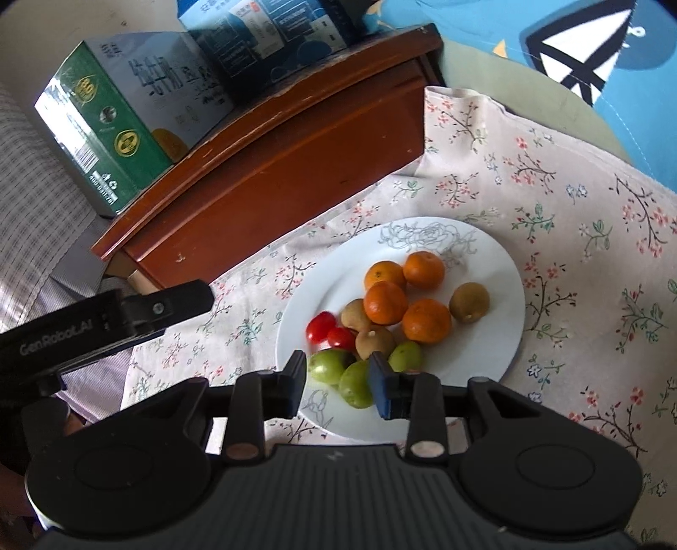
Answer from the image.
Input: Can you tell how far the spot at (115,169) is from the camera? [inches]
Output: I'd estimate 11.0in.
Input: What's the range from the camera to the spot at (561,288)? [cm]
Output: That's 18.7cm.
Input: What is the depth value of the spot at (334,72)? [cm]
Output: It's 25.9cm away.
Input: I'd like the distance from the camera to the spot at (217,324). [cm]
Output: It's 36.6cm away.
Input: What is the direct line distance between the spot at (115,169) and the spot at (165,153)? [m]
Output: 0.069m or so.
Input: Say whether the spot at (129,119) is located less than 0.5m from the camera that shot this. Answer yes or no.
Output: yes
